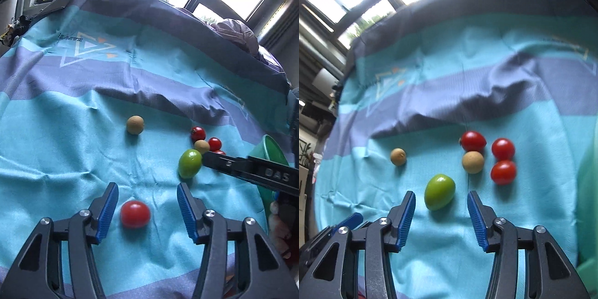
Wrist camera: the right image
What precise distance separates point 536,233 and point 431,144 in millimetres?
177

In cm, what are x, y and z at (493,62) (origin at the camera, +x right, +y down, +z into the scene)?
(9.8, -18.7, 25.1)

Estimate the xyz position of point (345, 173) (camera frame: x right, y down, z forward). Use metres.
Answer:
(-0.254, 0.056, 0.278)

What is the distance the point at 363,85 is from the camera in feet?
1.372

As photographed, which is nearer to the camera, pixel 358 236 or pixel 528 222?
pixel 358 236

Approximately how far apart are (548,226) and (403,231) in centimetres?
13.0

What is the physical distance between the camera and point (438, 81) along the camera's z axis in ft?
0.938

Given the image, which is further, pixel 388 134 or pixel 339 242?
pixel 388 134

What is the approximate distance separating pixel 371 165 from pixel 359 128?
0.587 feet

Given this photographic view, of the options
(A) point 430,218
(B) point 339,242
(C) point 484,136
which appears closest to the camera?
(B) point 339,242

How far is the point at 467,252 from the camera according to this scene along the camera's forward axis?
12.7cm

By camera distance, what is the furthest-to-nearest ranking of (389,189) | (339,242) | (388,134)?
1. (388,134)
2. (389,189)
3. (339,242)

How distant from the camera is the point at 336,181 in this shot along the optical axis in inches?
11.01

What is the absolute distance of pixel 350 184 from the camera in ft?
0.816

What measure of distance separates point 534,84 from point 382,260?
0.748 ft

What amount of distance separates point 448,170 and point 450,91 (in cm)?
15.1

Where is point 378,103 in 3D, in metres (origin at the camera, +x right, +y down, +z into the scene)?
(-0.195, -0.134, 0.353)

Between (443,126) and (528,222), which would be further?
(443,126)

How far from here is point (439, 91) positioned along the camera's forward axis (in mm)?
266

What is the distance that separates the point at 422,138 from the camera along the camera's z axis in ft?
0.705

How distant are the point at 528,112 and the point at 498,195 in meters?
0.108

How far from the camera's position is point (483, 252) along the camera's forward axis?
0.121m

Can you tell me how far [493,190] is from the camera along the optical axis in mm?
153
